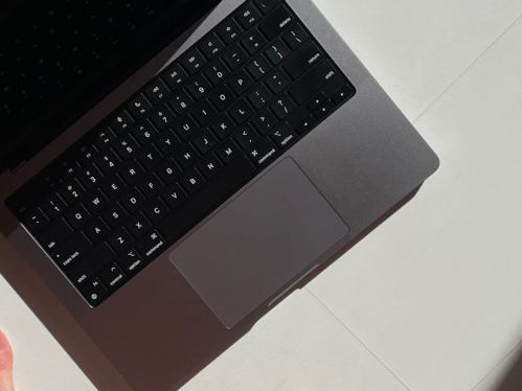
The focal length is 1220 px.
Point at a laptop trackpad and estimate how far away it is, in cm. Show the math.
Location: (258, 244)
Edges: (198, 292), (319, 193)
Size in the image = sqrt((319 - 198)**2 + (292 - 193)**2) = 156 px
Real size ~ 12.7 cm
Depth = focal length * real size / size in the image = 1220 * 12.7 / 156 = 99.3 cm
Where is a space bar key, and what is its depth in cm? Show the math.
Location: (206, 199)
Edges: (164, 235), (250, 162)
Size in the image = sqrt((250 - 164)**2 + (235 - 162)**2) = 113 px
Real size ~ 9.1 cm
Depth = focal length * real size / size in the image = 1220 * 9.1 / 113 = 98.2 cm
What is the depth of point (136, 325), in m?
1.003
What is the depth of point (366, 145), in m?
0.979
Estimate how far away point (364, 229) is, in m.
1.004
